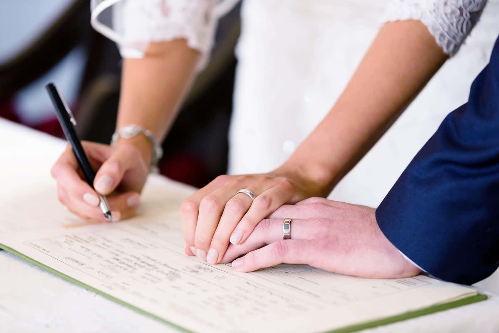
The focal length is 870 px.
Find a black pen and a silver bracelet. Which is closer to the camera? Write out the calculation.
Black pen: at (75, 142), depth ≈ 76.6 cm
Silver bracelet: at (135, 132), depth ≈ 86.8 cm
Depths: 76.6 < 86.8
Closer: black pen
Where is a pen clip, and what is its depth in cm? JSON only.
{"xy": [66, 107], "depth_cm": 78.0}
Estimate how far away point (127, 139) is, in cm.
85.5
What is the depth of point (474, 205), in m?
0.60
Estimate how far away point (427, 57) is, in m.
0.75
